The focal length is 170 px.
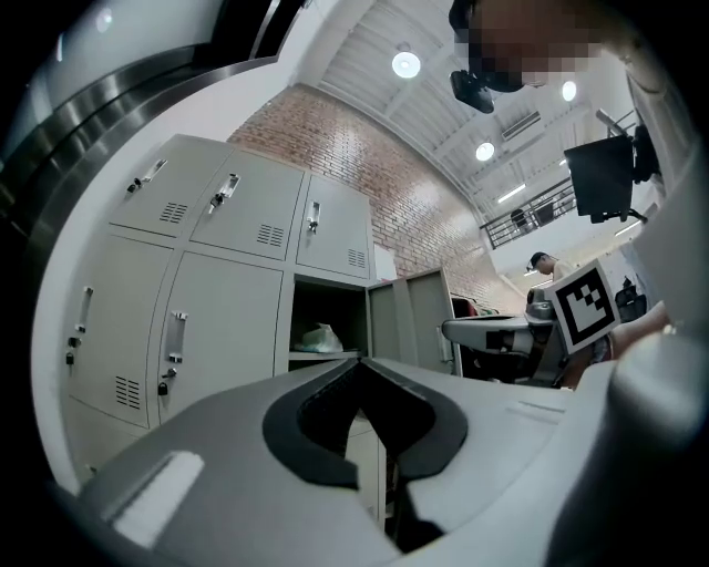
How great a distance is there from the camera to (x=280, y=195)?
49.1cm

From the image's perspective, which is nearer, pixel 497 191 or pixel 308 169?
pixel 308 169

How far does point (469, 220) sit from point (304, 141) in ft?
12.89

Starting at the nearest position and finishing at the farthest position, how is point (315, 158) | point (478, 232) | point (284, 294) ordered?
point (284, 294) < point (315, 158) < point (478, 232)

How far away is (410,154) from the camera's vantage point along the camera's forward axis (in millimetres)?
2829

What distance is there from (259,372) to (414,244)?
1.69 metres

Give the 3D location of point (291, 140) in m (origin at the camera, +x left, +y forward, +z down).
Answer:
(0.573, 1.208, -1.299)

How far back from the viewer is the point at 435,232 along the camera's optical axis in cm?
207.5

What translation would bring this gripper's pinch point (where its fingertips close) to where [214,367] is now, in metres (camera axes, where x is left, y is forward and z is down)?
(0.301, 0.156, 0.126)

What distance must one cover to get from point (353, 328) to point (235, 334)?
39.1 centimetres

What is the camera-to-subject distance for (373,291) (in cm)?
55.8

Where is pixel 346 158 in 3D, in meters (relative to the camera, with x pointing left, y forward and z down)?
(0.087, 1.532, -1.297)

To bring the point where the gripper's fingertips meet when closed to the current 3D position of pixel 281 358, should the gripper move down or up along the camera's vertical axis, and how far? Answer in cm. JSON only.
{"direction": "down", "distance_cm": 12.7}

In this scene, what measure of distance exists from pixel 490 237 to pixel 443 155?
2.56 metres

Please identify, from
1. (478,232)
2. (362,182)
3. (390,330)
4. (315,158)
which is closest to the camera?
(390,330)

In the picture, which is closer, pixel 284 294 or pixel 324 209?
pixel 284 294

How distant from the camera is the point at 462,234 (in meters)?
2.76

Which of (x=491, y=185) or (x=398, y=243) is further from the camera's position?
(x=491, y=185)

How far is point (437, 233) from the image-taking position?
81.89 inches

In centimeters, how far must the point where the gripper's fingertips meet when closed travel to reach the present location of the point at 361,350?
46.7

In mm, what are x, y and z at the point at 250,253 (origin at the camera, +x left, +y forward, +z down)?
(268, 390, -74)

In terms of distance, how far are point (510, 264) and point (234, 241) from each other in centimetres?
520.0

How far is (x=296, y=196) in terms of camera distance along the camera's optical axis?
0.52m

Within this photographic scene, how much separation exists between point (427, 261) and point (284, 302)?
1618mm

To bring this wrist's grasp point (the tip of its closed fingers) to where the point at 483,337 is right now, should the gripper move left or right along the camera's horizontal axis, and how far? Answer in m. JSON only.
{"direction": "right", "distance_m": 0.129}

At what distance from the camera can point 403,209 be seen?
1.78m

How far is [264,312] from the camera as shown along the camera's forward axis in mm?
366
